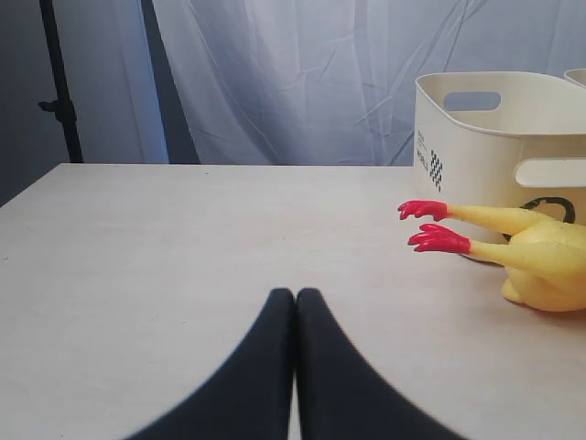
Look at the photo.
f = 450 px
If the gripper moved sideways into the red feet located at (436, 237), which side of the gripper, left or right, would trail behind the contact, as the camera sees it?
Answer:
Left
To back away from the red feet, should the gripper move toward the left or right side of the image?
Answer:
Left
